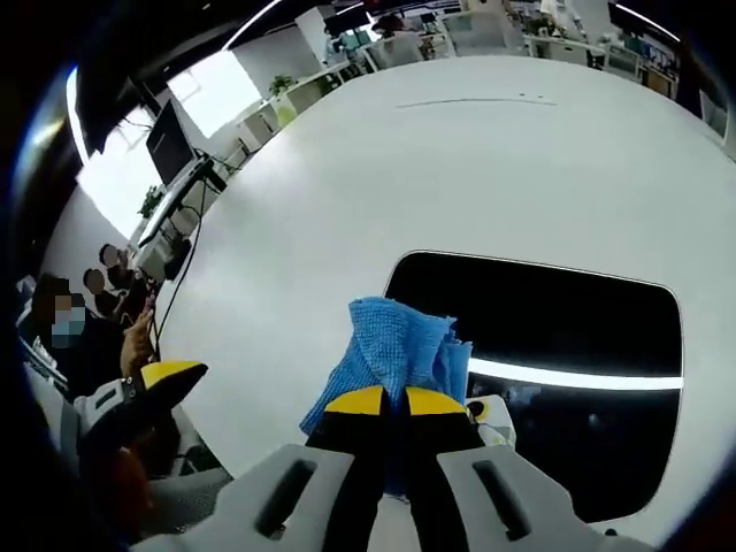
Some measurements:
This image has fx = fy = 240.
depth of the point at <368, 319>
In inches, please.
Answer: Depth: 4.8 in.
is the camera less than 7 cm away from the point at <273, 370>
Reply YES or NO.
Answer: NO
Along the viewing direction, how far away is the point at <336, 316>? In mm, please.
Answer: That's 182 mm.
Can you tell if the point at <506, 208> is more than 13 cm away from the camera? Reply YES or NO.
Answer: YES
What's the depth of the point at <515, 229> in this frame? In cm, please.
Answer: Depth: 16.4 cm.
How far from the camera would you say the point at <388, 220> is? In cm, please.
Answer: 21.7 cm.
